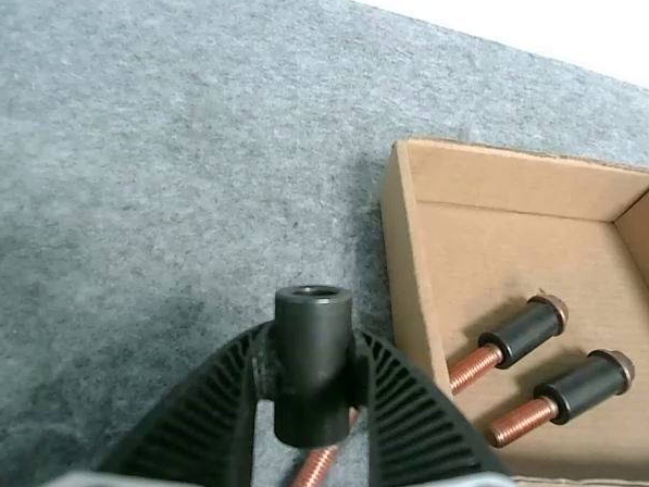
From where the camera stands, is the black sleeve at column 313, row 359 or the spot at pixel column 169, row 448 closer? the spot at pixel column 169, row 448
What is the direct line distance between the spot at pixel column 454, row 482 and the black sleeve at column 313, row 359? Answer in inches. 1.7 inches
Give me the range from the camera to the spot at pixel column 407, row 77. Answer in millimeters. 340 millimeters
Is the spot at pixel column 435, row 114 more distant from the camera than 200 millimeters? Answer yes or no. yes
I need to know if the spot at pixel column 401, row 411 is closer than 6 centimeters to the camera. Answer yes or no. no
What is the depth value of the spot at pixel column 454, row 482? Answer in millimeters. 75 millimeters
